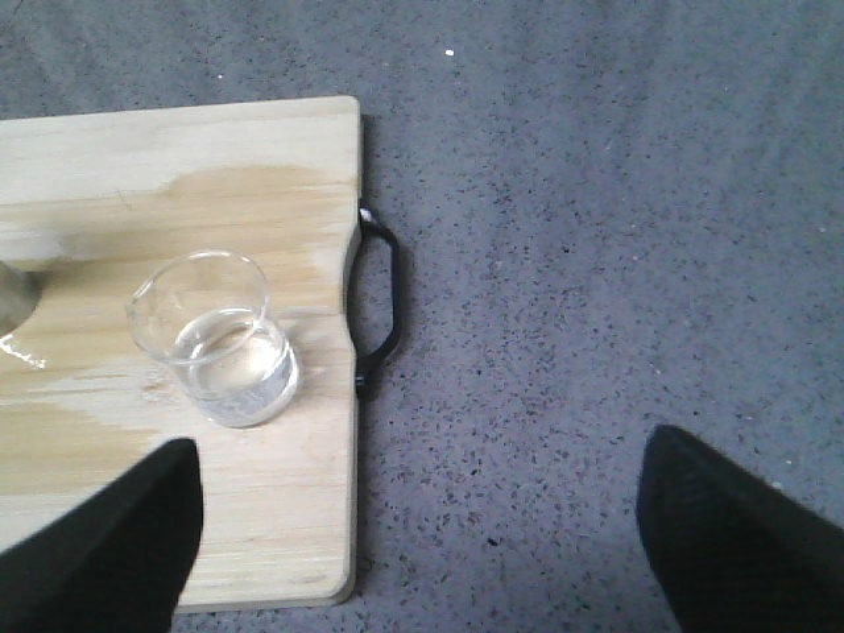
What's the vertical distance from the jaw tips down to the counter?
I'd estimate 5.7 inches.
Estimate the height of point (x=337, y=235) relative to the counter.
It's 0.7 inches up.
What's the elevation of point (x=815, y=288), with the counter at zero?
Its height is 0.0 inches.
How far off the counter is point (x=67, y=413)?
It's 0.6 inches up.
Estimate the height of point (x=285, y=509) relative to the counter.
Its height is 0.7 inches.
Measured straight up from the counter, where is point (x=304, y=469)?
It's 0.7 inches up.
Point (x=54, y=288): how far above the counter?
Its height is 0.6 inches.
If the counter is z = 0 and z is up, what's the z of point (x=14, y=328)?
Its height is 0.7 inches.
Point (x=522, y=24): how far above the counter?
Its height is 0.0 inches.
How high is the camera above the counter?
The camera is at 10.2 inches.
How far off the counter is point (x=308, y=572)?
It's 0.7 inches up.
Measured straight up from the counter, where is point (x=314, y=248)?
Its height is 0.7 inches.
